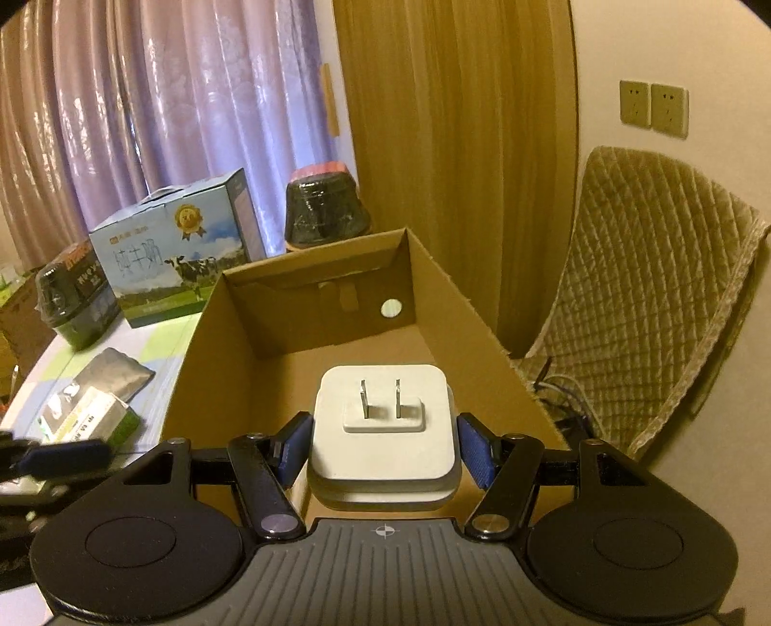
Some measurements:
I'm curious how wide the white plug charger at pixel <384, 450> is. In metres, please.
Approx. 0.049 metres.
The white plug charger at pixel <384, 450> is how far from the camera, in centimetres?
Approx. 11.5 centimetres.
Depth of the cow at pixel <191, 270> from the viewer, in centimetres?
Approx. 51.3 centimetres.
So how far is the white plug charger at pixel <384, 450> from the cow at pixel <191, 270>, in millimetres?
Approx. 520 millimetres.
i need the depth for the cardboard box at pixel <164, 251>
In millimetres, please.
Approx. 484 millimetres.
